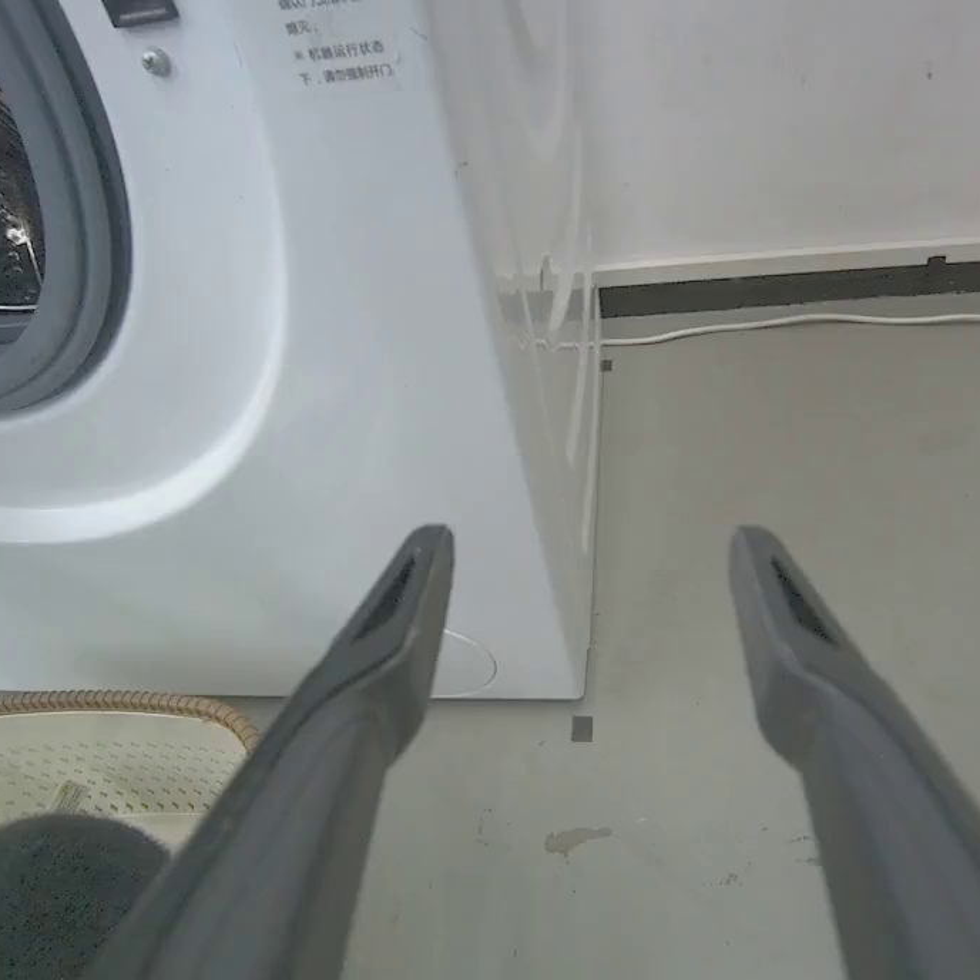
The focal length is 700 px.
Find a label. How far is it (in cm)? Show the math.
Location: (343, 37)
Endpoints: (285, 47), (399, 47)
Size in pixels = 399 - 285 = 114 px
True size: about 3.5 cm
Depth = focal length * true size / size in pixels = 700 * 3.5 / 114 = 21.5 cm
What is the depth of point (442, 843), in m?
0.49
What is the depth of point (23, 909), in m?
0.38
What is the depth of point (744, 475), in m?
0.69
